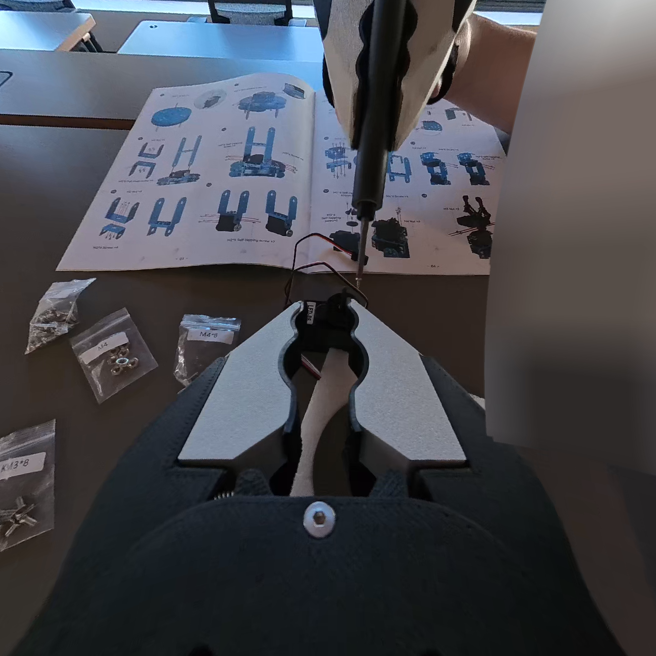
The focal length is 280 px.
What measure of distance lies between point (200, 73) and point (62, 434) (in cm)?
45.2

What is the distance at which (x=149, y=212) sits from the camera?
25.2cm

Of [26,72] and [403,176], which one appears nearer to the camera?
[403,176]

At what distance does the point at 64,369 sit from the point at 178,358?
0.265ft

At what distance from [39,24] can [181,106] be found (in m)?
1.98

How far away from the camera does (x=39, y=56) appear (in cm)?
38.1

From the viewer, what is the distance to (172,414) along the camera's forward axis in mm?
75

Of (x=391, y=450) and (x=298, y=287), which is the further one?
(x=298, y=287)

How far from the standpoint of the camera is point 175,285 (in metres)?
0.22

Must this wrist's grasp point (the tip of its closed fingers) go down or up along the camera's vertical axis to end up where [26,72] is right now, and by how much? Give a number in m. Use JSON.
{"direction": "up", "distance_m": 0.320}

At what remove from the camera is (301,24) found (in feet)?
4.84

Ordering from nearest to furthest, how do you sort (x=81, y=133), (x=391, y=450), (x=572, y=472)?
(x=391, y=450), (x=572, y=472), (x=81, y=133)

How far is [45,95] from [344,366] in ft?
1.64

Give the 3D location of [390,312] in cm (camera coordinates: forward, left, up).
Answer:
(21.2, -4.8, 1.2)

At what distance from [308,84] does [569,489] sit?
0.47 meters

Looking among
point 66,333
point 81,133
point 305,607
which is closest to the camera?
point 305,607

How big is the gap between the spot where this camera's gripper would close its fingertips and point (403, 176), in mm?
205

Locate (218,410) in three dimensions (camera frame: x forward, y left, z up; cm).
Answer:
(7.6, 3.0, -2.3)

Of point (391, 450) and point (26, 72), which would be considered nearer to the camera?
point (391, 450)

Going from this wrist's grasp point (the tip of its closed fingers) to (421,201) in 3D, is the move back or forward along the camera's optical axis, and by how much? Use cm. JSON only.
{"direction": "forward", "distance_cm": 11.3}

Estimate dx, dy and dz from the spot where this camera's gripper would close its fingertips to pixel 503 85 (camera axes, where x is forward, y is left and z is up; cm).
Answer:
(10.5, -16.5, 21.3)

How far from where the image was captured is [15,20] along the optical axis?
4.394 ft

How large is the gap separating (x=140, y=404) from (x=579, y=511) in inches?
10.68

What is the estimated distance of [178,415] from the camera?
0.07 metres

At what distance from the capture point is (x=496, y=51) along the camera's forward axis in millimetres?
242

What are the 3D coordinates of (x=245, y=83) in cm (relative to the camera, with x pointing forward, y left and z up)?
(33.1, 9.9, 29.4)

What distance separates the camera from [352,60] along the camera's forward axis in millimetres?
144
